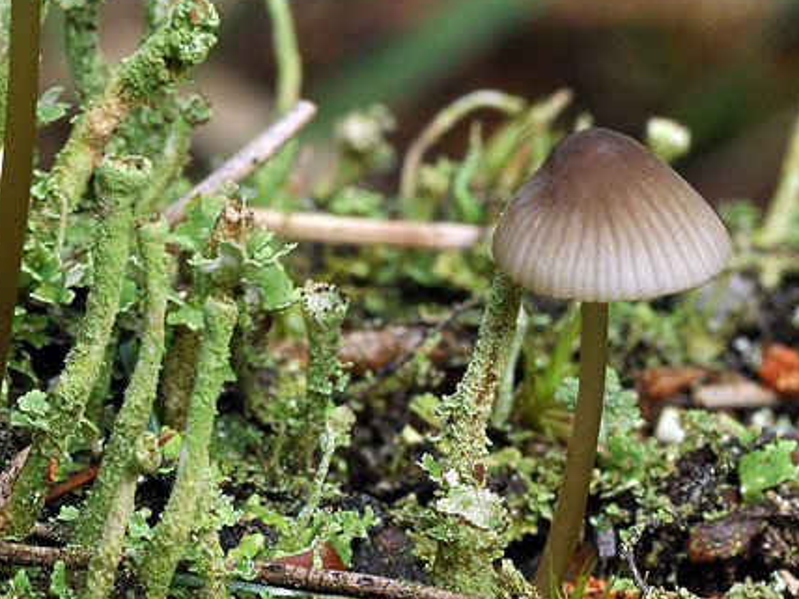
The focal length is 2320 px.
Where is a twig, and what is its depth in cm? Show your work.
Location: (370, 230)
Edges: (254, 221), (486, 237)
Span in pixels = sqrt((486 - 254)^2 + (237 - 221)^2) = 233 px
Real span ≈ 2.0 cm
Distance from the camera = focal length * real span / span in pixels = 2320 * 2.0 / 233 = 19.9 cm
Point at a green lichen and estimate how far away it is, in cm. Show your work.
Location: (88, 336)
Edges: (21, 534), (137, 157)
Span in pixels = sqrt((137 - 21)^2 + (534 - 157)^2) = 394 px
Real span ≈ 2.5 cm
Distance from the camera = focal length * real span / span in pixels = 2320 * 2.5 / 394 = 14.7 cm
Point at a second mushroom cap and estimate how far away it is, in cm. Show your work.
Location: (607, 224)
Edges: (501, 217), (728, 237)
Span in pixels = sqrt((728 - 501)^2 + (237 - 217)^2) = 228 px
Real span ≈ 1.5 cm
Distance from the camera = focal length * real span / span in pixels = 2320 * 1.5 / 228 = 15.3 cm
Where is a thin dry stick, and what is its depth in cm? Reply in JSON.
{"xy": [338, 590], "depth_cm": 15.3}
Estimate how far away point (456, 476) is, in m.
0.15
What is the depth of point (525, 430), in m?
0.18
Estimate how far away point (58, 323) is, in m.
0.17
